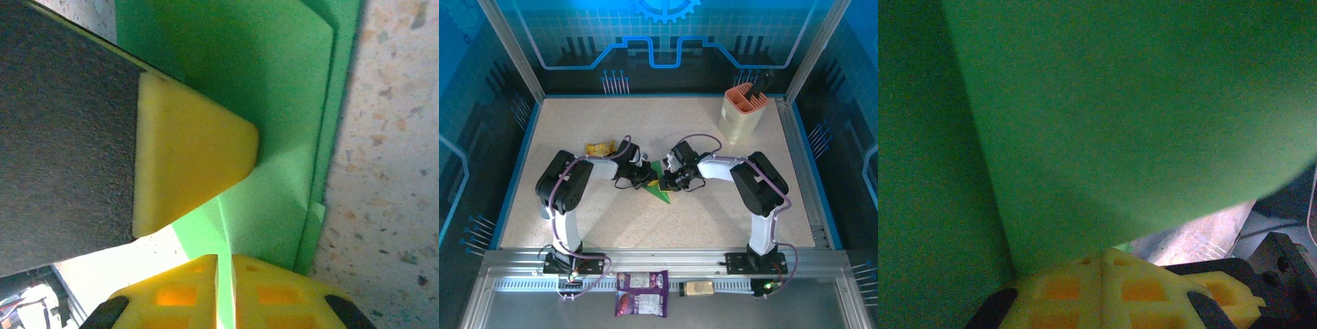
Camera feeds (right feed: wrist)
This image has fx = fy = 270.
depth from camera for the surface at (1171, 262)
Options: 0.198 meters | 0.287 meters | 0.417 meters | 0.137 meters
0.198 meters
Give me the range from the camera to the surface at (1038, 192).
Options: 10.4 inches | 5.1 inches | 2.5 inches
2.5 inches
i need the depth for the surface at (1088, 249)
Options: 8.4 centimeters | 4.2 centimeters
8.4 centimeters
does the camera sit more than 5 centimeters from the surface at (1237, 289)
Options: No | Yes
Yes
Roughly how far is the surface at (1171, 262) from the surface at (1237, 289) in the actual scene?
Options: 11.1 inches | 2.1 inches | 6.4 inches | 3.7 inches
3.7 inches
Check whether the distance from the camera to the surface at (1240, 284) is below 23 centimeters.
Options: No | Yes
Yes
